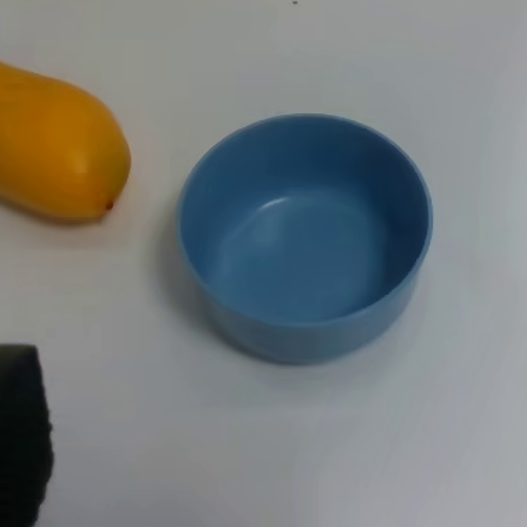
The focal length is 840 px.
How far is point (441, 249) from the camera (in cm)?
43.9
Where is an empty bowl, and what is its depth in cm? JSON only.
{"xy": [304, 234], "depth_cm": 43.1}
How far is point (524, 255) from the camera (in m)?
0.44
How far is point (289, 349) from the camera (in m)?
0.37
